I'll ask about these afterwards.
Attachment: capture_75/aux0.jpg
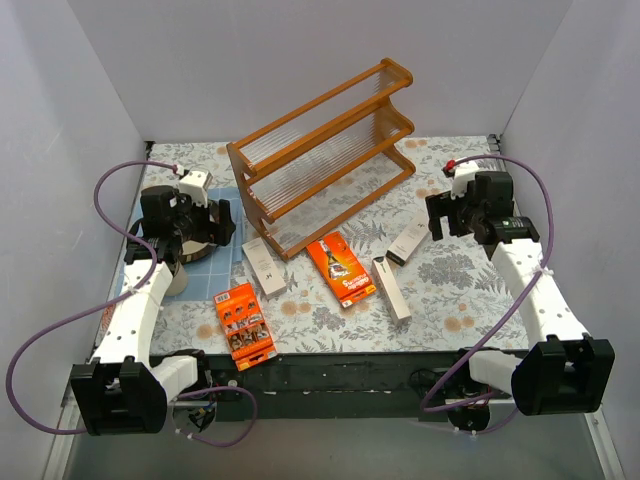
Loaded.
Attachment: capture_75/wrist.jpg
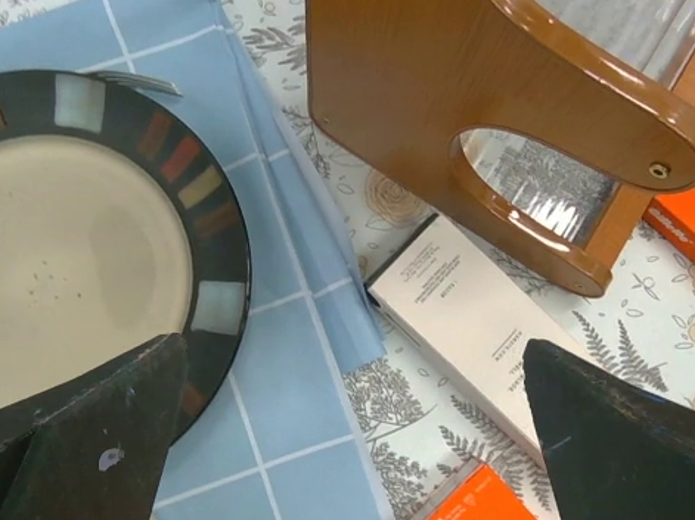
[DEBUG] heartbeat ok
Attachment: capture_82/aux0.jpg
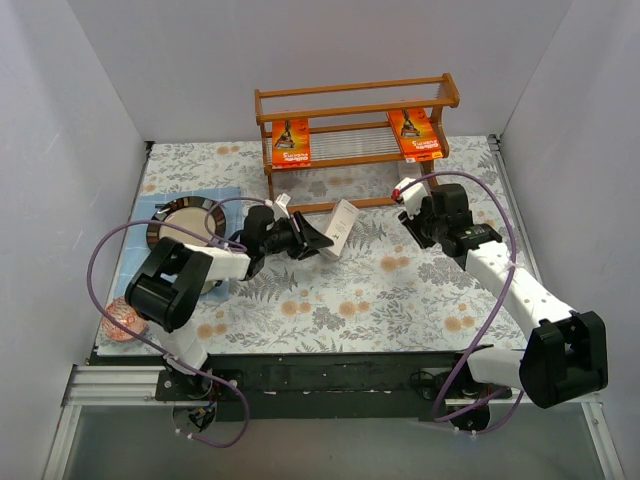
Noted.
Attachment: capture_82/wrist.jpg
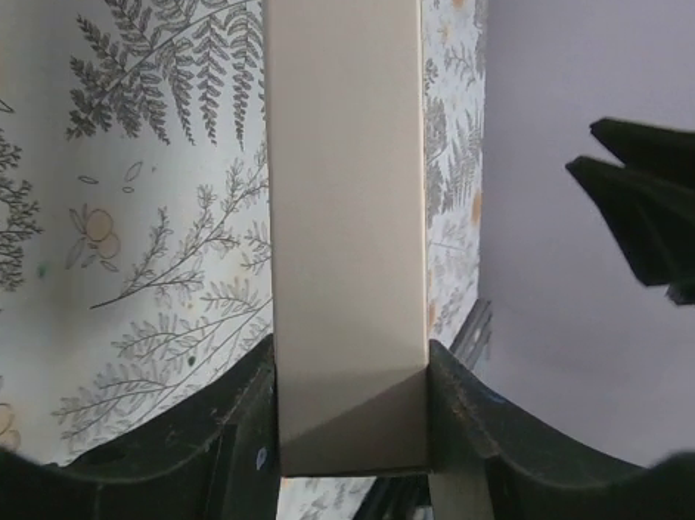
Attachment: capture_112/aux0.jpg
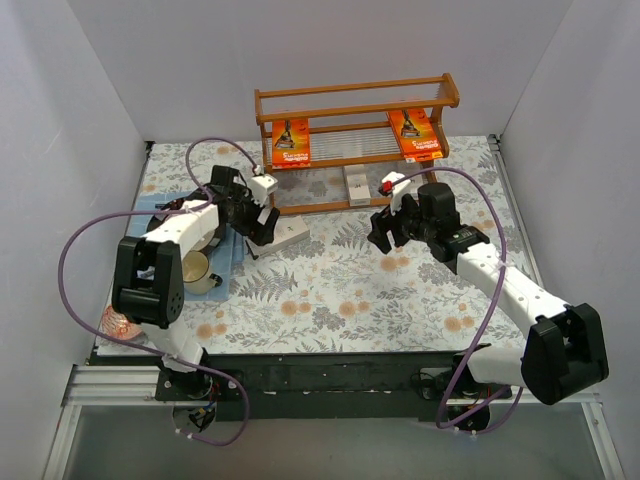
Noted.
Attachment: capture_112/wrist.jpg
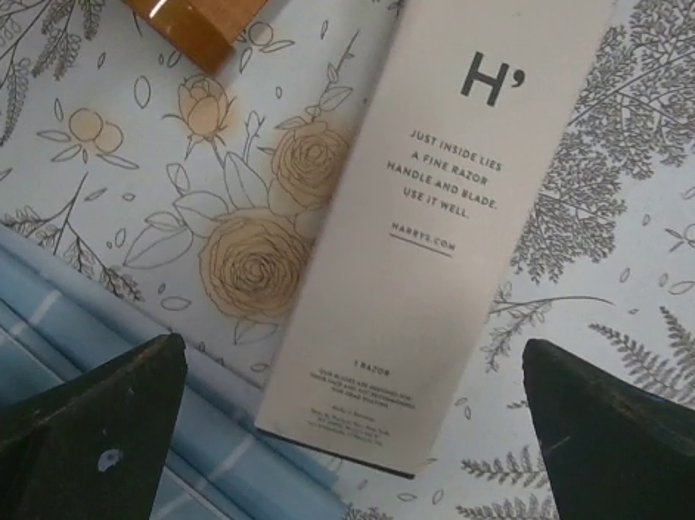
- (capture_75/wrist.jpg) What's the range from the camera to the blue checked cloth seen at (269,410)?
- about 0.313 metres
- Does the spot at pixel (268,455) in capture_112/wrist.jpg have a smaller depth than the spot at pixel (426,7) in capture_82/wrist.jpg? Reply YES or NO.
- YES
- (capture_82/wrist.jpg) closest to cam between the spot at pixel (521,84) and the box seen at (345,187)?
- the box seen at (345,187)
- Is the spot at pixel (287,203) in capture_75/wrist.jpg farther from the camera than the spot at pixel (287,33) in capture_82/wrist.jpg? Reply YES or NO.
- YES
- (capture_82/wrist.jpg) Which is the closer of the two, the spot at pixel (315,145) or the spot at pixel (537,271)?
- the spot at pixel (315,145)
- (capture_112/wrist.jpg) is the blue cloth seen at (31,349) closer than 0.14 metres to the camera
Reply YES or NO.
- NO
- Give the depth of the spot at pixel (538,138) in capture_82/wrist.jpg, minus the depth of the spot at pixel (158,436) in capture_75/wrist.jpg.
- 0.525 metres
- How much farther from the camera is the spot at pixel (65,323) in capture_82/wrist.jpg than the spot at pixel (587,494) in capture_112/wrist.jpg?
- 0.063 metres
